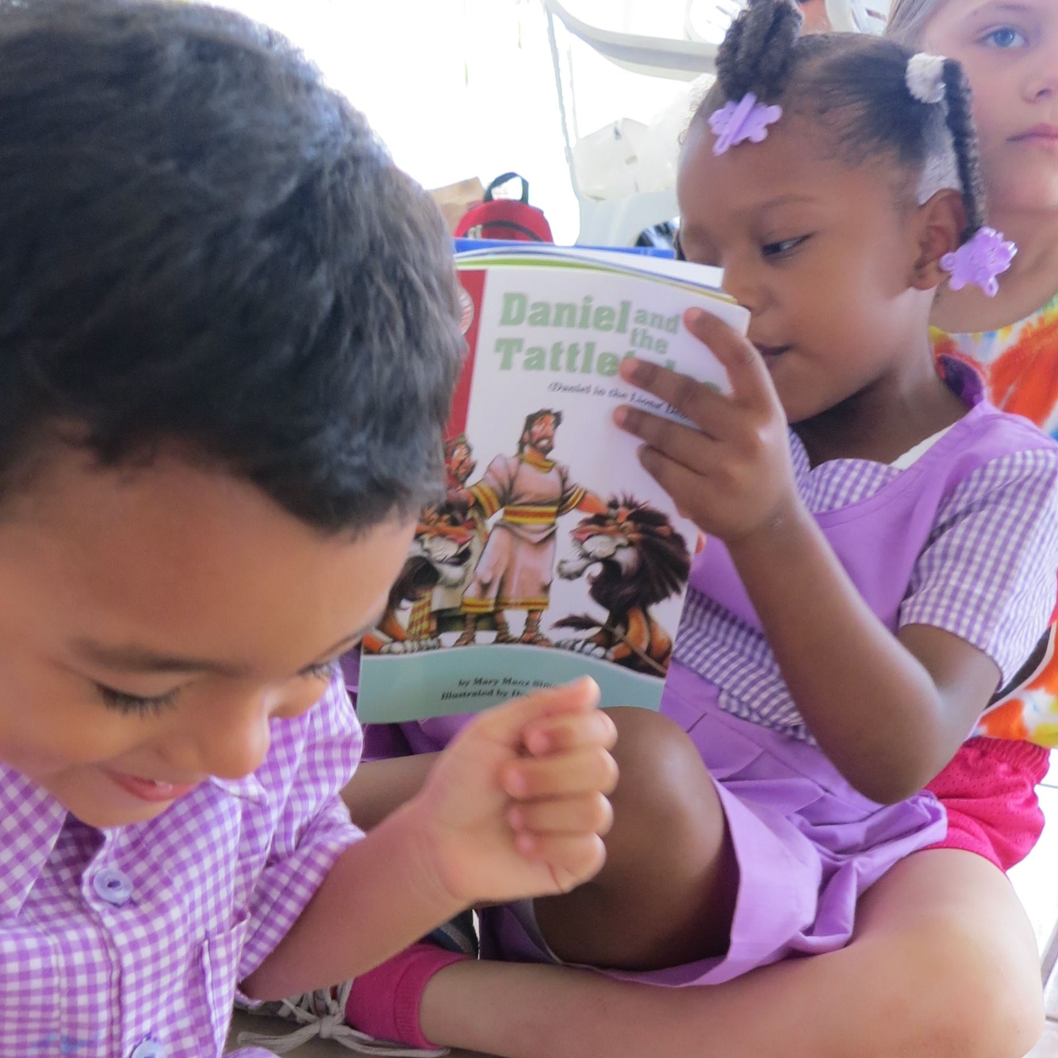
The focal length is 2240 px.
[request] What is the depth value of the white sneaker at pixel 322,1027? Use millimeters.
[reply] approximately 1104 millimeters
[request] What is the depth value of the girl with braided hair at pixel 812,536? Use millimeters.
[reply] approximately 961 millimeters
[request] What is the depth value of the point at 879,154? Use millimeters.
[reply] approximately 1009 millimeters
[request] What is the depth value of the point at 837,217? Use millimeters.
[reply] approximately 1007 millimeters
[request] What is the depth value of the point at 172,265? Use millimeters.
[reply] approximately 613 millimeters
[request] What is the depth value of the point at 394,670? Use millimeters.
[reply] approximately 991 millimeters
